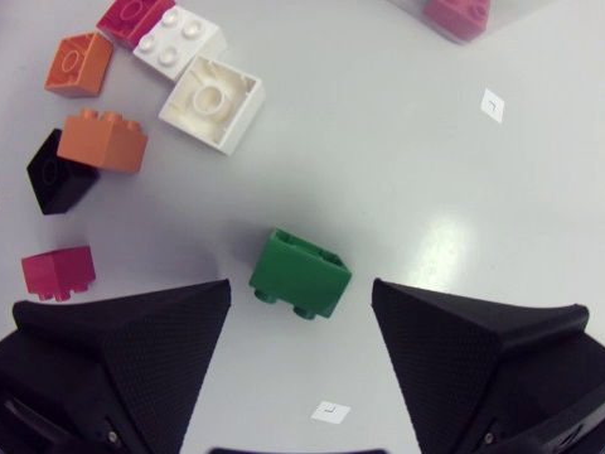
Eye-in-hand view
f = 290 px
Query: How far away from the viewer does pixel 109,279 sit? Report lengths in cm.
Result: 12.7 centimeters
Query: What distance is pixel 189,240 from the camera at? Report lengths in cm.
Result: 12.6 centimeters
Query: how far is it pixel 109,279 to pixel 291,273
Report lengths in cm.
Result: 10.5 centimeters
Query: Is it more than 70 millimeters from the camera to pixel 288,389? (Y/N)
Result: Y
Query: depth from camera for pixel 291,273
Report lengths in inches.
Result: 3.8 inches
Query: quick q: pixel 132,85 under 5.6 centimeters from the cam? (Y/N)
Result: N
